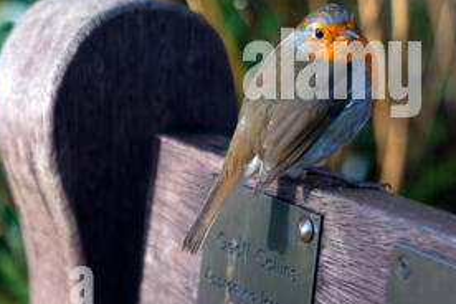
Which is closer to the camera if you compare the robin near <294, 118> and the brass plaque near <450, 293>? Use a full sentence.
In the depth comparison of the robin near <294, 118> and the brass plaque near <450, 293>, the closer one is the brass plaque.
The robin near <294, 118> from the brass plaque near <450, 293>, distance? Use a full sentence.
The brass plaque near <450, 293> lies at a distance from the robin near <294, 118> of about 6.2in.
